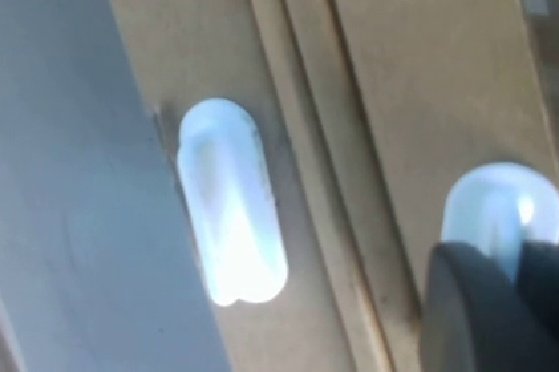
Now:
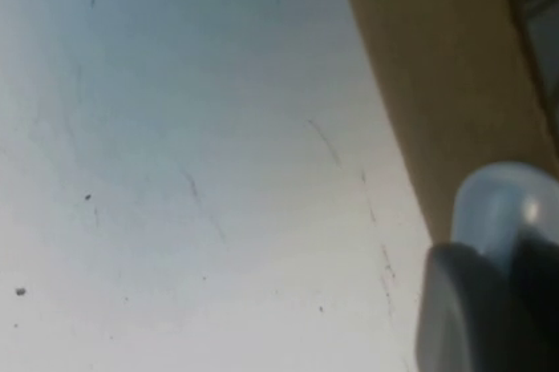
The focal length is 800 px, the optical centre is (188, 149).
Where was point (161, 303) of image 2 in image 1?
out of view
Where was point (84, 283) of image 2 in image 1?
out of view
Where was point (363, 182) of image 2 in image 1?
out of view
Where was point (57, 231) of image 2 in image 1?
out of view
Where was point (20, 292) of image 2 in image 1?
out of view
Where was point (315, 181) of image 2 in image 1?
out of view
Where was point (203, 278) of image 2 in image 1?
out of view
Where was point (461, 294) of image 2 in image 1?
on the gripper
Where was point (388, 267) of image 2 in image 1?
out of view
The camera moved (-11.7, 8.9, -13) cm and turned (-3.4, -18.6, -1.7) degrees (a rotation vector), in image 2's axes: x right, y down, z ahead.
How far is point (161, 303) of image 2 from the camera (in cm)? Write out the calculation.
Same point in image 1: out of view, so can't triangulate
Depth ≈ 27.6 cm
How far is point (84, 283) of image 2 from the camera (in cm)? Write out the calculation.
Same point in image 1: out of view, so can't triangulate
Depth ≈ 26.0 cm
